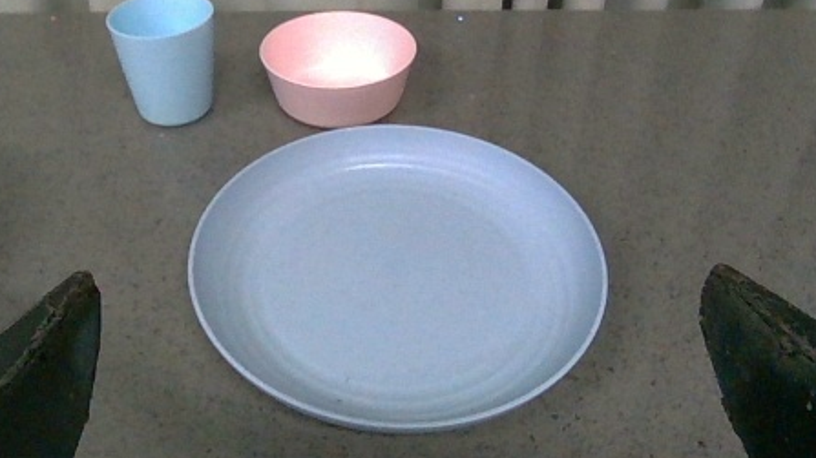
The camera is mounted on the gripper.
Which side of the fingers is the cup near (181,72) on, and how far over?
=> Probably 12.0 cm to the left.
How far sideways must you move the gripper to be aligned with the plate near (400,280)?
=> Looks like 2.6 cm to the right.
depth from camera for the plate near (400,280)
=> The camera is 40.3 cm from the plate near (400,280).
depth of the cup near (181,72)
=> About 51.4 cm.
